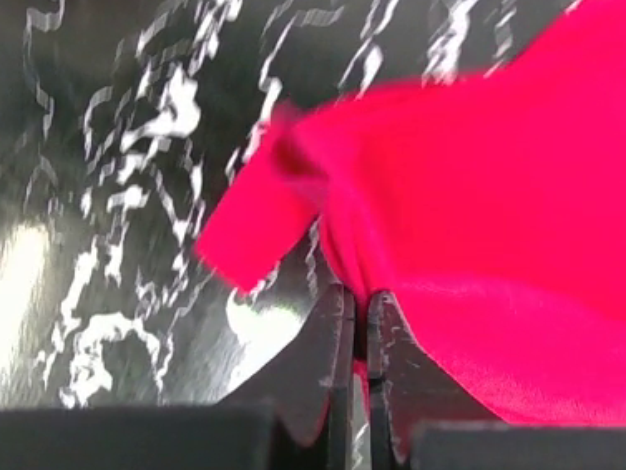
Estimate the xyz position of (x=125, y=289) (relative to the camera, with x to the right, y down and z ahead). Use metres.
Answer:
(-0.111, 0.033, 0.399)

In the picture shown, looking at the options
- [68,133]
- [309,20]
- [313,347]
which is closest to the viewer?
[313,347]

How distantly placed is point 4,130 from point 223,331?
0.566 ft

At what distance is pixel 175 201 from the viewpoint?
40.6 centimetres

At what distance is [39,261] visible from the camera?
388mm

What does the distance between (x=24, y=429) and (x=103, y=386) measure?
1.261 feet

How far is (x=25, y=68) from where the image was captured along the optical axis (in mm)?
388

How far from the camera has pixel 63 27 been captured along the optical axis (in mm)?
393

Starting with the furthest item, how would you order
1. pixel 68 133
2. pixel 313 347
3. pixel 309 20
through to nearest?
pixel 309 20, pixel 68 133, pixel 313 347

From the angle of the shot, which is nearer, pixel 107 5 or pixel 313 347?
pixel 313 347

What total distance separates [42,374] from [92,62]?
0.185 m

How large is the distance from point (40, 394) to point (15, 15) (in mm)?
219

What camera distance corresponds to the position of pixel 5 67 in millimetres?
386

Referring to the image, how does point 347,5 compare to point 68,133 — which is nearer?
point 68,133

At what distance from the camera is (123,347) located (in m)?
0.399

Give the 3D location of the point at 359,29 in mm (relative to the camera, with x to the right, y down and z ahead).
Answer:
(32, -140, 435)

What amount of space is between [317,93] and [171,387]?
20.7 centimetres

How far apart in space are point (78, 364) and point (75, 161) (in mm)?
119

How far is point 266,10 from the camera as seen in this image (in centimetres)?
42.1

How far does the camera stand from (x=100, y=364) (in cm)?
39.5

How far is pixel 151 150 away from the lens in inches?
15.89

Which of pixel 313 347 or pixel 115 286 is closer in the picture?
pixel 313 347

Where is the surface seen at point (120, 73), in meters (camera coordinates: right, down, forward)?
(-0.116, -0.097, 0.400)
